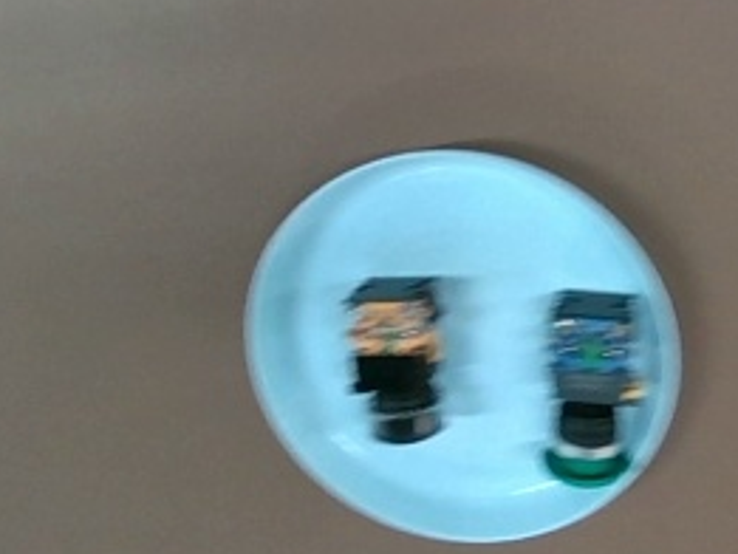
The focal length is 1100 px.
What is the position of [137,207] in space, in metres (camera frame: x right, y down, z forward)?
(-0.100, -0.032, 0.512)

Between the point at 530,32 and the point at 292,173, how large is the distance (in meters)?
0.122

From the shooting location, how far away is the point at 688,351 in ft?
1.512

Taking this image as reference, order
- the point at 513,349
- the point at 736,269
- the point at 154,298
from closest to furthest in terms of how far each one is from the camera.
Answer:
1. the point at 736,269
2. the point at 513,349
3. the point at 154,298

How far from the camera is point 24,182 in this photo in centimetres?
52.3

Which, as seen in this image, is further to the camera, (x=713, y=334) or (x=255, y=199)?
(x=255, y=199)

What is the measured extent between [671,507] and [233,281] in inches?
8.77

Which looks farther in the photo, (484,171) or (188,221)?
(188,221)

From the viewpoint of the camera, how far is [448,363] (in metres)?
0.494

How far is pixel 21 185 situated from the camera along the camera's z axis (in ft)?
1.720

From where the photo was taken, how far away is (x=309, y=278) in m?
0.497

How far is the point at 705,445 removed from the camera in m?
0.475

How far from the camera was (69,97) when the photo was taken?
500mm

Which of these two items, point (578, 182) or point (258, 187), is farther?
point (258, 187)

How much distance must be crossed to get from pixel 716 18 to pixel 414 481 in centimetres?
25.2

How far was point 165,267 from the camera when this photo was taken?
0.519 meters

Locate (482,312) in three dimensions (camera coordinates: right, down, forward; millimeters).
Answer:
(50, 15, 480)

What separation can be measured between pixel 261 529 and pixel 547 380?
0.553 ft

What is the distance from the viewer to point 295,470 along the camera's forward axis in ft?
1.779

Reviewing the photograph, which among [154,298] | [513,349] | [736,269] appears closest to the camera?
[736,269]

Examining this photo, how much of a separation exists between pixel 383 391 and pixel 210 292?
9.7 cm

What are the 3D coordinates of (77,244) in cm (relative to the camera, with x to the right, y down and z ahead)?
(-12.9, -1.6, 52.8)

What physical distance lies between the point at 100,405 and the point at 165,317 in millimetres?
62
